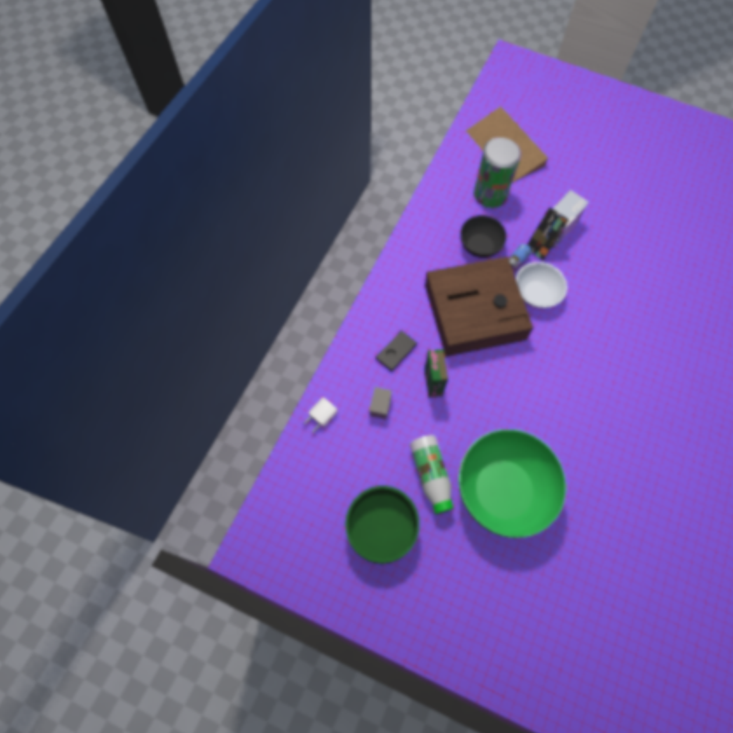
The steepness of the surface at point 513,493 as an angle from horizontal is 0 deg.
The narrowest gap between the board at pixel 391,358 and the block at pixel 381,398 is 4.1 cm.
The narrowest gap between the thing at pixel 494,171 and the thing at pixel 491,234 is 4.3 cm.
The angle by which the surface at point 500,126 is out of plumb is 74 deg.
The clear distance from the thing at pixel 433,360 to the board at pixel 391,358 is 3.6 cm.
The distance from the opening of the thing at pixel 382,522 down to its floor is 3.8 cm.
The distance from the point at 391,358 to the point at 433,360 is 10.3 cm.
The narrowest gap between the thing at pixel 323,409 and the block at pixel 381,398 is 4.9 cm.
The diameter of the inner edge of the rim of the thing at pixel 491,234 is 8.0 cm.
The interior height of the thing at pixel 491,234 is 3.4 cm.
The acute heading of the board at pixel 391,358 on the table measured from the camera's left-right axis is 48 deg.
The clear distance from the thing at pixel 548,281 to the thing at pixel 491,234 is 4.9 cm.
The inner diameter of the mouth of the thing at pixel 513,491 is 15.0 cm.
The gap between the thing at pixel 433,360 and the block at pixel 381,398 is 5.8 cm.
